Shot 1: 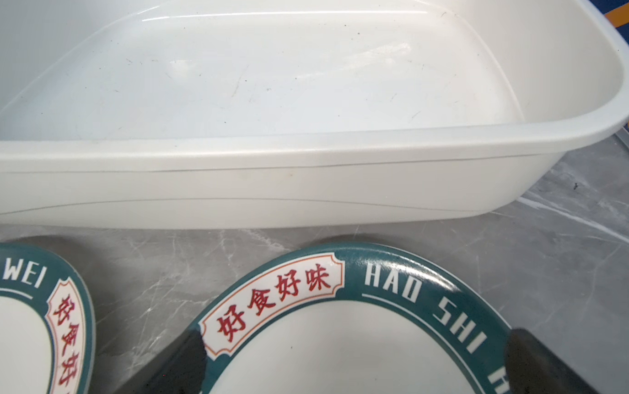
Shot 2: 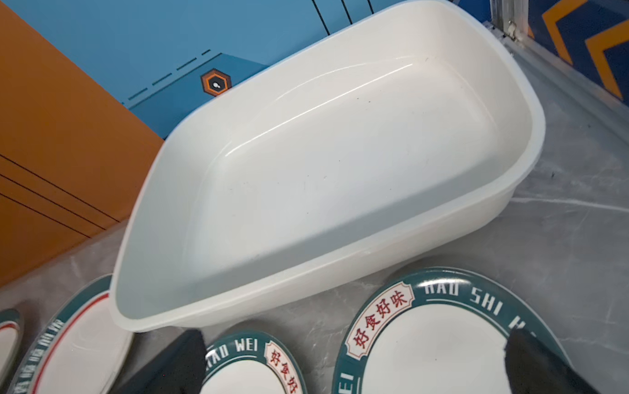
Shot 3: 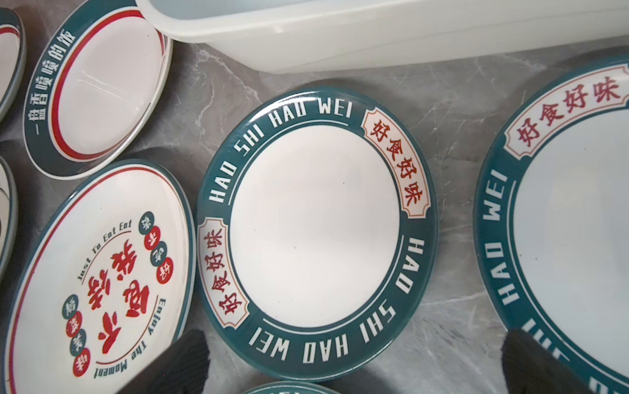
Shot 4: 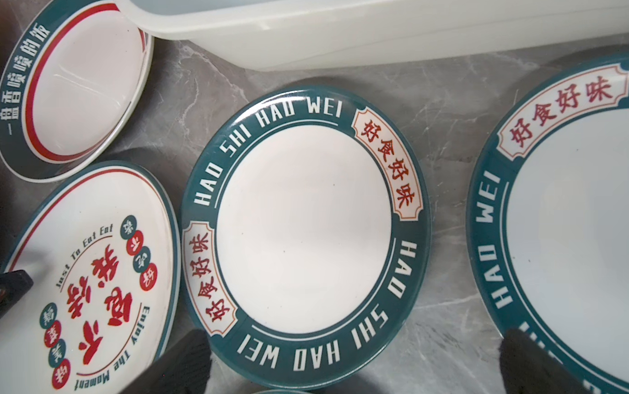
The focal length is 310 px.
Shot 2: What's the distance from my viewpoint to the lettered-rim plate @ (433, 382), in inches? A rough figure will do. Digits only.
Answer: 10
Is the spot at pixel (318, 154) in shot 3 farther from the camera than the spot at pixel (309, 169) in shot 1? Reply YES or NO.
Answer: YES
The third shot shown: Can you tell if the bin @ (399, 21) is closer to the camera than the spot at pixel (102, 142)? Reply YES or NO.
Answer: YES
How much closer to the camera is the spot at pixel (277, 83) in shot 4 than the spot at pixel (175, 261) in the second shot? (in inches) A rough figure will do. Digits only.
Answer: 8
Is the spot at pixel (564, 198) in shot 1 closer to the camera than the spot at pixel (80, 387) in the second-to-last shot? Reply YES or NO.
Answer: YES
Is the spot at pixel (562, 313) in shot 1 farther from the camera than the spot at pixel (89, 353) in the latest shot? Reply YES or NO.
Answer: NO
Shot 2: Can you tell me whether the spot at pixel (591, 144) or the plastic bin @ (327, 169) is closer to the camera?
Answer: spot at pixel (591, 144)
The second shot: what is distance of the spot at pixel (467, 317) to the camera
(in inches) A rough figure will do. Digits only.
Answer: 10
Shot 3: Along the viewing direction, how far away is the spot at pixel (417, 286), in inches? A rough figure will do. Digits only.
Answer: 7
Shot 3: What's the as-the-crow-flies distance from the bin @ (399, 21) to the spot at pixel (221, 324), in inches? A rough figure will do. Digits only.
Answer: 9
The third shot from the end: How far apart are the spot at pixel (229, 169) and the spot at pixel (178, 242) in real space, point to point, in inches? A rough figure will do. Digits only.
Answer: 5
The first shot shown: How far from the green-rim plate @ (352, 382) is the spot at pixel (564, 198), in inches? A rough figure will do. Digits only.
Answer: 7
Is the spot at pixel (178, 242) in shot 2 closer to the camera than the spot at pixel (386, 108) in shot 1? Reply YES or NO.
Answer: NO
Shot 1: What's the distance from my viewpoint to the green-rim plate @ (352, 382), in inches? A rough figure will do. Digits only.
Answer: 6
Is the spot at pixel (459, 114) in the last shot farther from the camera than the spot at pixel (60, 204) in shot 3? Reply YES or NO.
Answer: NO
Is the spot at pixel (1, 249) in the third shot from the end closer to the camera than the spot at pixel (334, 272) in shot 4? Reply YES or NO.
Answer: NO
